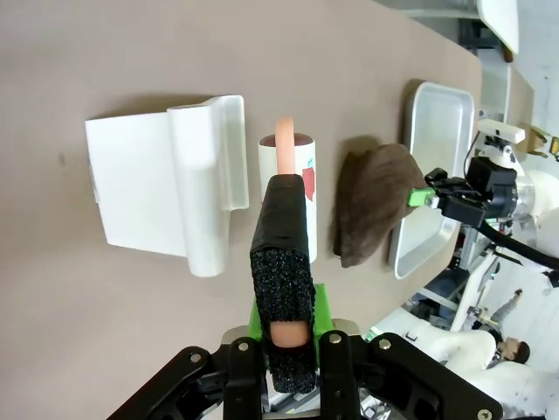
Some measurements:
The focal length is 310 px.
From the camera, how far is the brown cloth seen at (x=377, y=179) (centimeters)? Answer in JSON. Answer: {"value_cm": 37.8}
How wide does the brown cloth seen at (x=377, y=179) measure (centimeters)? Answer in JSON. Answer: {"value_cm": 9.7}
